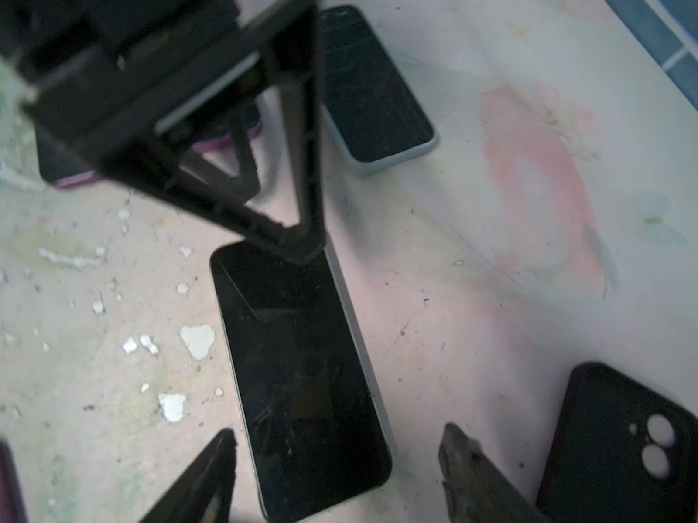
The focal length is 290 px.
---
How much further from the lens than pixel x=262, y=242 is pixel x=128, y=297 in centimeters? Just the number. 6.6
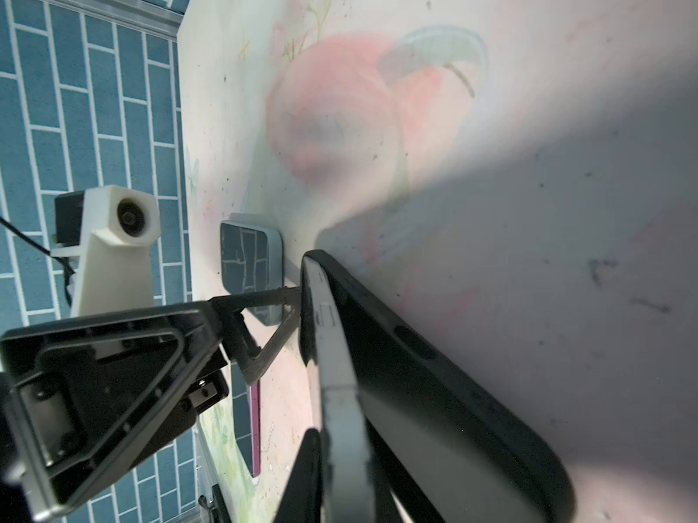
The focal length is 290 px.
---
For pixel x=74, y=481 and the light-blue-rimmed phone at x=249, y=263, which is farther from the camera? light-blue-rimmed phone at x=249, y=263
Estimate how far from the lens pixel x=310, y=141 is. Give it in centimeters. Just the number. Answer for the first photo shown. 9.7
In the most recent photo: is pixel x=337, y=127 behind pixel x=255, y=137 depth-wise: no
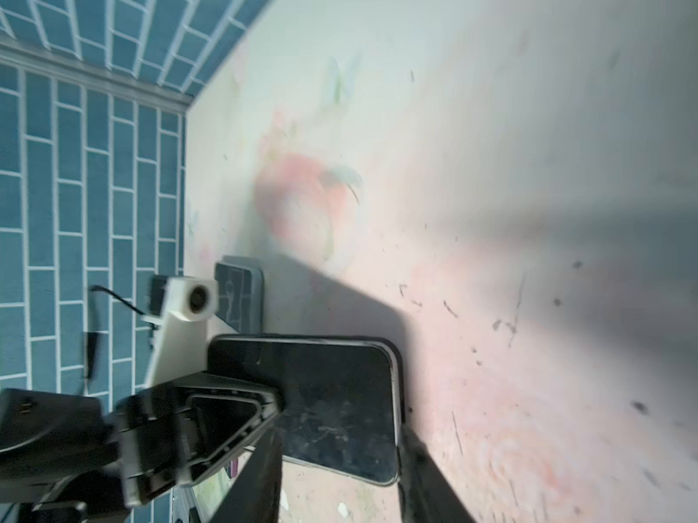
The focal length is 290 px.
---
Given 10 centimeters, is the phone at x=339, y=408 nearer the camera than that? no
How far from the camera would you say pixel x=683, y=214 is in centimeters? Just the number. 9.3
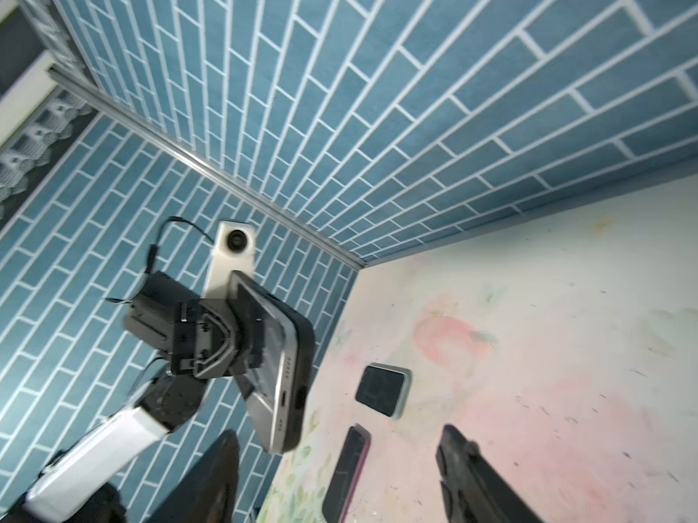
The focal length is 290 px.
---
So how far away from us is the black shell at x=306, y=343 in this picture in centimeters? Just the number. 15.2
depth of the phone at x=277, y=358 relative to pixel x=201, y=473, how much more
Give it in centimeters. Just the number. 9.0
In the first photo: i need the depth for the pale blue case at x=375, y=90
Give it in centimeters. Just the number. 23.4
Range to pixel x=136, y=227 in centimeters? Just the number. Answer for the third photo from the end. 15.8
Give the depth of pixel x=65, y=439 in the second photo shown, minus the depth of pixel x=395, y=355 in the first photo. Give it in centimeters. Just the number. -9.3
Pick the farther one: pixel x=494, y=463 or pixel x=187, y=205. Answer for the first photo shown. pixel x=494, y=463
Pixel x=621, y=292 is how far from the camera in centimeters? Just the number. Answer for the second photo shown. 7.7
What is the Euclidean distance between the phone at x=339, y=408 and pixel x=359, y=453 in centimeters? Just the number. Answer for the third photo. 2.5
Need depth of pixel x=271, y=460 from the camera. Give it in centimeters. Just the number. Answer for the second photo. 28.4
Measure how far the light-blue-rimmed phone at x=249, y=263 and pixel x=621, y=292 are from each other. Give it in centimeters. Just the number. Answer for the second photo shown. 23.9
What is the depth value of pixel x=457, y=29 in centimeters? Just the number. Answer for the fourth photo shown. 32.3
